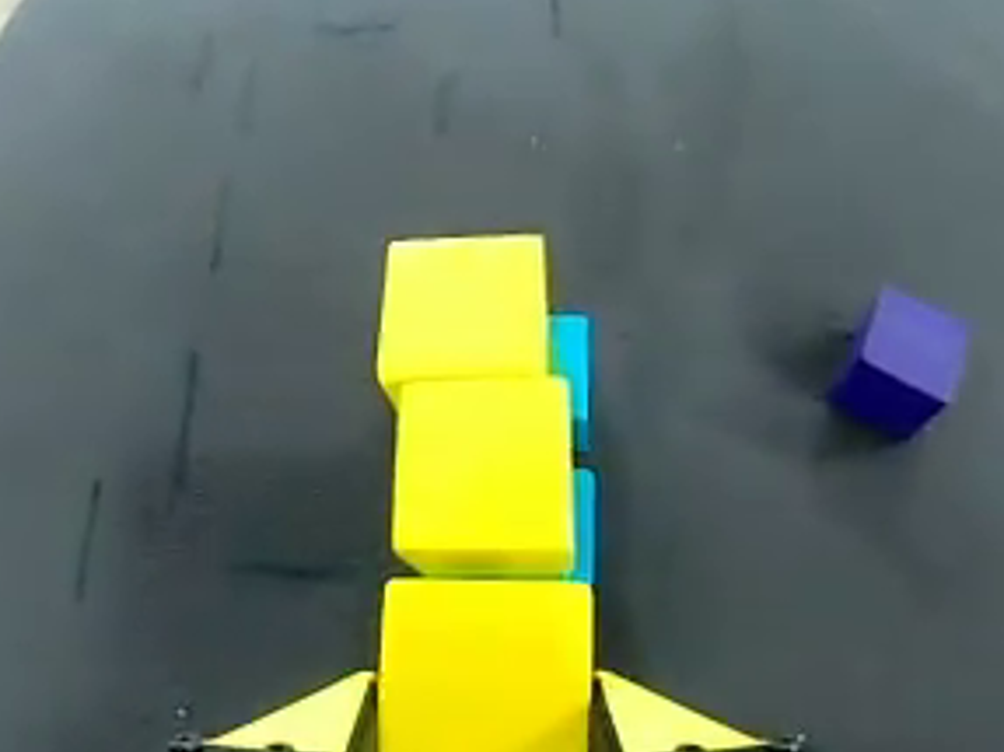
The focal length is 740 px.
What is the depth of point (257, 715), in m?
0.195
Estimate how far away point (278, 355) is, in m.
0.238
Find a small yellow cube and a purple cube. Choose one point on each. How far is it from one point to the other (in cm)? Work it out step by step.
Small yellow cube: pixel (467, 299), depth ≈ 13.7 cm
Purple cube: pixel (911, 351), depth ≈ 18.4 cm
Difference in the image plane ≈ 12.5 cm
Depth difference = 18.4 - 13.7 = 4.7 cm
Distance = √(difference in the image plane² + depth difference²) = √(12.5² + 4.7²) = 13.4 cm
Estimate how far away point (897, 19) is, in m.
0.276
